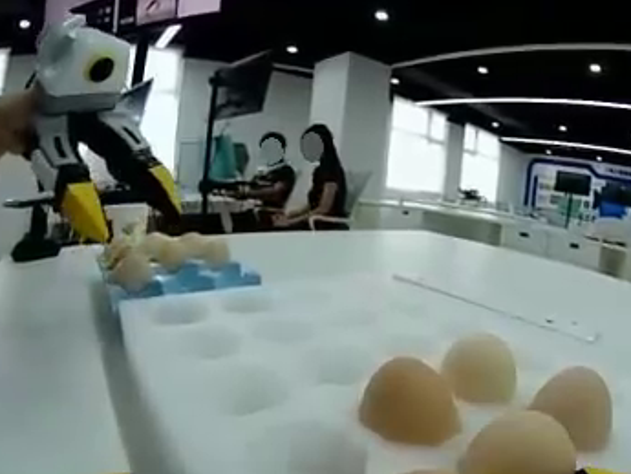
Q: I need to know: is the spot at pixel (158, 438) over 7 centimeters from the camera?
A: yes
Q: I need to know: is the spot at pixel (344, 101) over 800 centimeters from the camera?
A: no
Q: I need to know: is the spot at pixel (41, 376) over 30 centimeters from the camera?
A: no
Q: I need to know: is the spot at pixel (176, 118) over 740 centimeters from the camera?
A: no
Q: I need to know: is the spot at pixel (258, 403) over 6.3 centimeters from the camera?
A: yes
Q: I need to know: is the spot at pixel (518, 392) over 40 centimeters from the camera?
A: no
